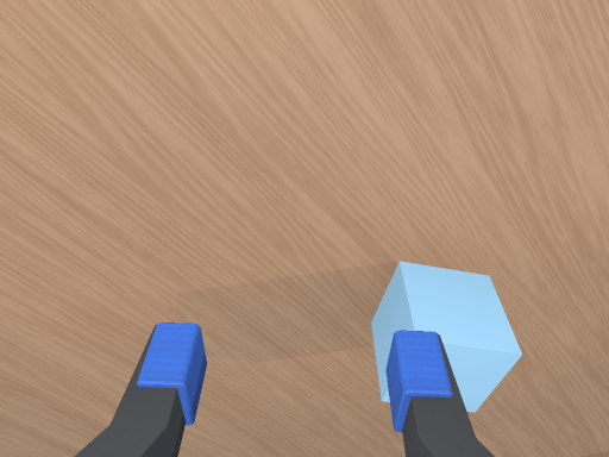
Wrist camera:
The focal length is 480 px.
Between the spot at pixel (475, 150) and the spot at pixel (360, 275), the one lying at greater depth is the spot at pixel (360, 275).
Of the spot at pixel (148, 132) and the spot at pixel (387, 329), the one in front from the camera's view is the spot at pixel (148, 132).
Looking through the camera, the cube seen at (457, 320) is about 18.3 centimeters away.
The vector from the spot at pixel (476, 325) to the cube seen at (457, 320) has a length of 0.8 centimeters.
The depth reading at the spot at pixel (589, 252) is 20.0 centimeters.
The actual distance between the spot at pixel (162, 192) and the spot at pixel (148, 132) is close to 2.5 centimeters.
